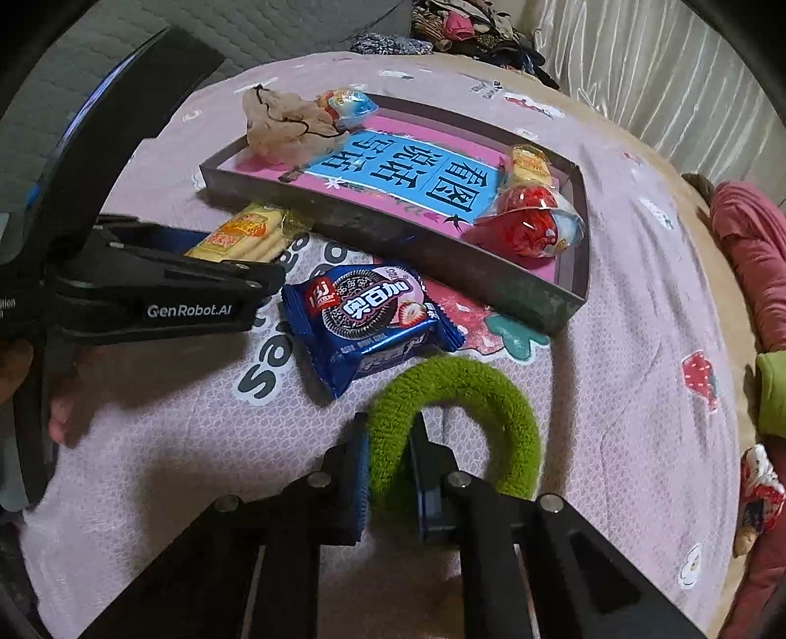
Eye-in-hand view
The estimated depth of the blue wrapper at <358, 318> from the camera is 129 mm.
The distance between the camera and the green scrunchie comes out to 123 mm.
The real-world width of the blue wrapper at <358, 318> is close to 60 mm.
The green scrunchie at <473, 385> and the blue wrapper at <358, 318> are 56 mm apart.
